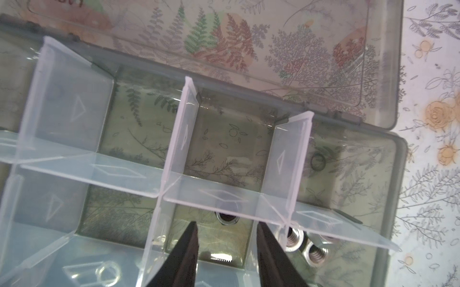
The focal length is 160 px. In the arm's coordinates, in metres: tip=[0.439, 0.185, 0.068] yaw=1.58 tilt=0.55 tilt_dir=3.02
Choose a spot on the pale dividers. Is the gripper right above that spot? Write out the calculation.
Pale dividers: pixel (179, 139)
Spot straight below the gripper: (223, 205)
Gap right in the picture: about -0.030 m
Gap up in the picture: about 0.051 m
Picture right, in the arm's axes = (cos(yaw), sin(yaw)) = (cos(1.58), sin(1.58)) = (-0.009, 1.000)
Picture up, in the arm's axes = (-sin(yaw), cos(yaw)) = (-1.000, -0.009)
Move = gap right * picture right + gap up * picture up = -0.030 * (-0.009, 1.000) + 0.051 * (-1.000, -0.009) = (-0.051, -0.030) m
Target = tip + move = (0.439, 0.185) + (-0.051, -0.030) = (0.388, 0.155) m
Distance to move = sqrt((-0.051)^2 + (-0.030)^2) = 0.059 m
Lined up (within 0.02 m)? 0.059 >= 0.02, so no
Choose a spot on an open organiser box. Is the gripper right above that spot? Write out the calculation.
Open organiser box: pixel (400, 173)
Spot straight below the gripper: (223, 205)
Gap right in the picture: about 0.115 m
Gap up in the picture: about 0.032 m
Picture right, in the arm's axes = (cos(yaw), sin(yaw)) = (cos(1.58), sin(1.58)) = (-0.009, 1.000)
Picture up, in the arm's axes = (-sin(yaw), cos(yaw)) = (-1.000, -0.009)
Move = gap right * picture right + gap up * picture up = 0.115 * (-0.009, 1.000) + 0.032 * (-1.000, -0.009) = (-0.033, 0.115) m
Target = tip + move = (0.439, 0.185) + (-0.033, 0.115) = (0.406, 0.300) m
Distance to move = sqrt((-0.033)^2 + 0.115^2) = 0.120 m
Lined up (within 0.02 m)? 0.120 >= 0.02, so no
